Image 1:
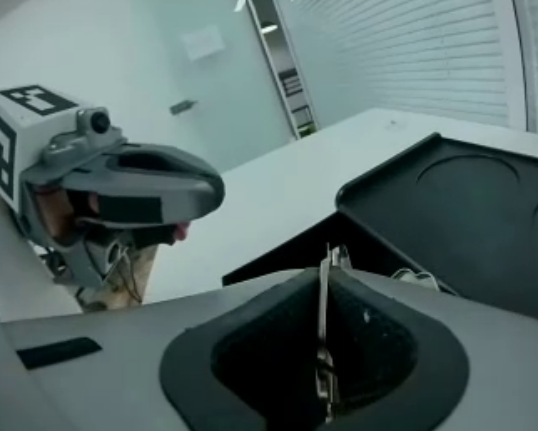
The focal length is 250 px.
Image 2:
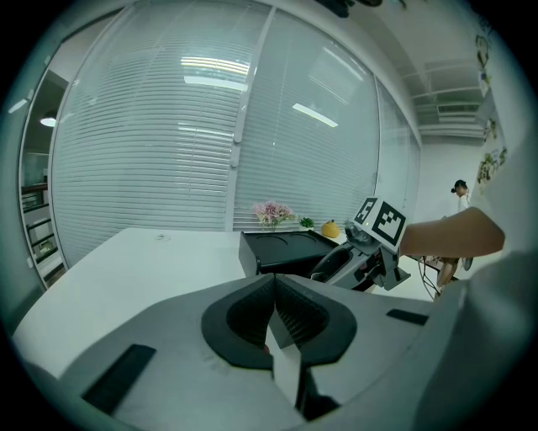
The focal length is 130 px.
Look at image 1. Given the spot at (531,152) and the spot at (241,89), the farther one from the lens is the spot at (241,89).
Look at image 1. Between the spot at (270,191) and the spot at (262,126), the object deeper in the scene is the spot at (262,126).
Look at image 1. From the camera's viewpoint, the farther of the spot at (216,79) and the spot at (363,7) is the spot at (216,79).
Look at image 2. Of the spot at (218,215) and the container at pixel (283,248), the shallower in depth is the container at pixel (283,248).
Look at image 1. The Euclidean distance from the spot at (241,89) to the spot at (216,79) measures 0.23 meters.
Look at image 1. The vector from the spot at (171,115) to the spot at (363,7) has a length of 1.88 meters.
